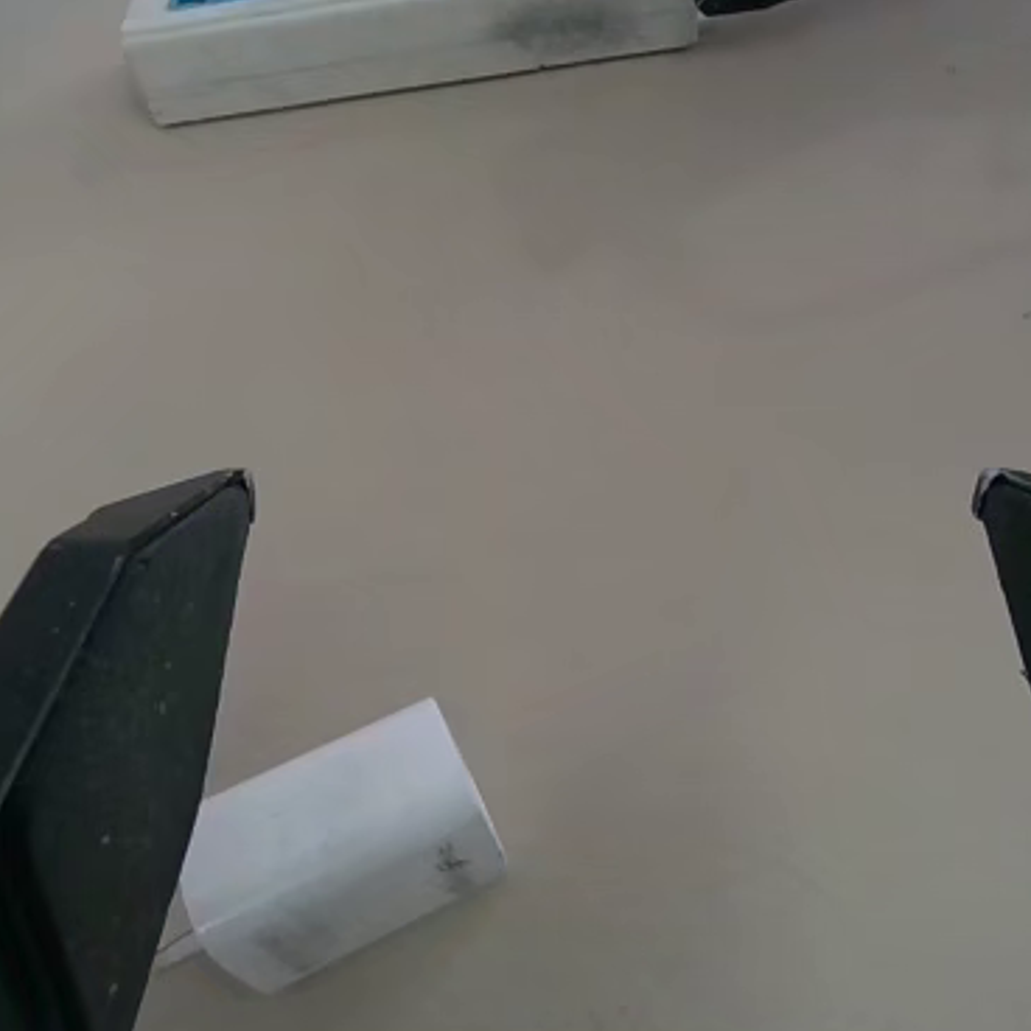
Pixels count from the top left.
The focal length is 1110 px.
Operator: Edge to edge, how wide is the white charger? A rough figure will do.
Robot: approx. 5 centimeters
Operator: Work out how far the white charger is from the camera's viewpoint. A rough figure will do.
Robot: approx. 17 centimeters
